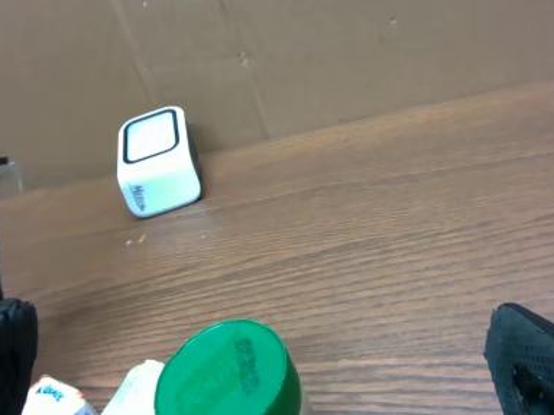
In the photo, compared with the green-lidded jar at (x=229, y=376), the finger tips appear higher.
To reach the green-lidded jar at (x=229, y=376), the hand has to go left.
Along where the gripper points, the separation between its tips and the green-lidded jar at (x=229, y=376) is 0.083 m.
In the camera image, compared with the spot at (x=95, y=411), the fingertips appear higher.
